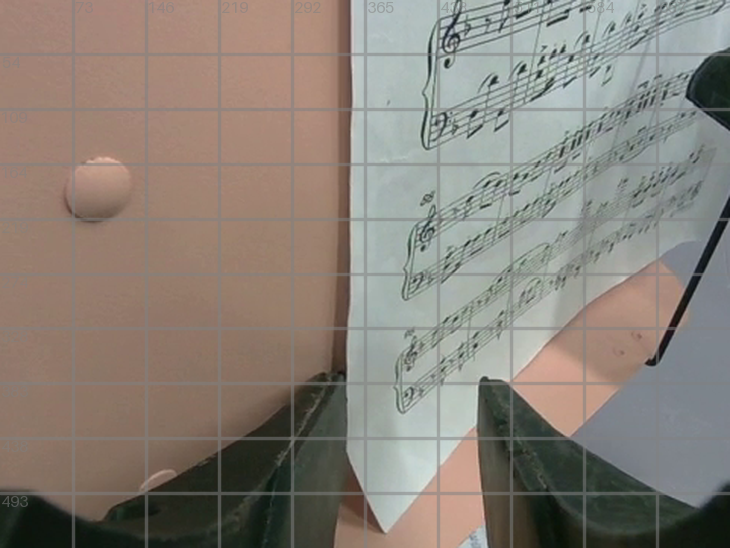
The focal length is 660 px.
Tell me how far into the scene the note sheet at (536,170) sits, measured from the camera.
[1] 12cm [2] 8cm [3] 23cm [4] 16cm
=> 4
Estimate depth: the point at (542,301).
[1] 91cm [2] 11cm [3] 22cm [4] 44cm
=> 3
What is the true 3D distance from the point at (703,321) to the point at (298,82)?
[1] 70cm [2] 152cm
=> 1
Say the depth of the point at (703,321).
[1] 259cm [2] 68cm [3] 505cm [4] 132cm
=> 2
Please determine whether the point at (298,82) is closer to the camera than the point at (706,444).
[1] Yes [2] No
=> 1
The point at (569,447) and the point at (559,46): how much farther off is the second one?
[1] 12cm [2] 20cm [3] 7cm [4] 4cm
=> 4
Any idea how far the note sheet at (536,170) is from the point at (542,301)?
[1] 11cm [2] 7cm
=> 2
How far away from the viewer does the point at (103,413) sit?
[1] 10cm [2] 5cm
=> 1
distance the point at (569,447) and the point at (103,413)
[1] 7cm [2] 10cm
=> 1
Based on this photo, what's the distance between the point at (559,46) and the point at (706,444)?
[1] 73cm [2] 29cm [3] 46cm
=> 1
